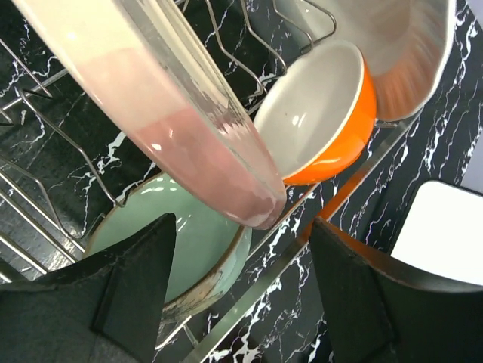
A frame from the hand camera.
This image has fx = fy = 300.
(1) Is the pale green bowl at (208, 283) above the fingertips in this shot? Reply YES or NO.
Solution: NO
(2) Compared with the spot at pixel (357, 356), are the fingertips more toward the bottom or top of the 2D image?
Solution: top
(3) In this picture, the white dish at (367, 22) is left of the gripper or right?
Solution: right
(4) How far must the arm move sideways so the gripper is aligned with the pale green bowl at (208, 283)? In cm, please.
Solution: left: 1.6
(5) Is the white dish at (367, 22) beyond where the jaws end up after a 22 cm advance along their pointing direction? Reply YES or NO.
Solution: NO
